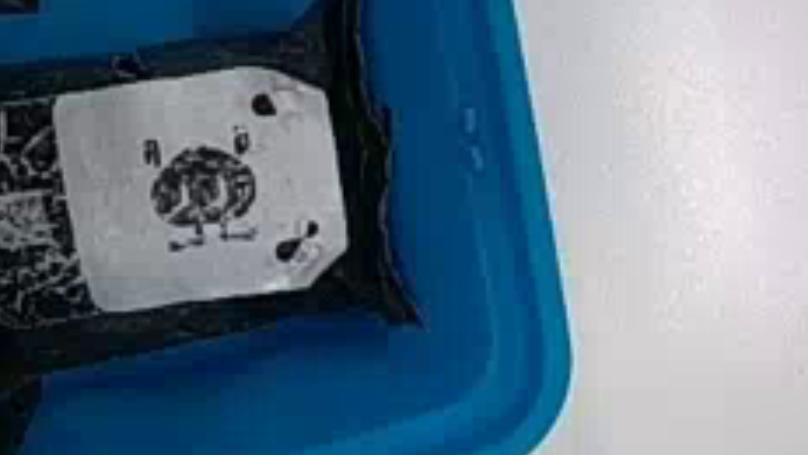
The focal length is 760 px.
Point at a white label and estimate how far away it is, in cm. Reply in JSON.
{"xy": [201, 152], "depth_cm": 18.3}
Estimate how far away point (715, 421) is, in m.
0.249
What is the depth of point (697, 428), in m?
0.248
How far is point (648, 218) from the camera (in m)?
0.246
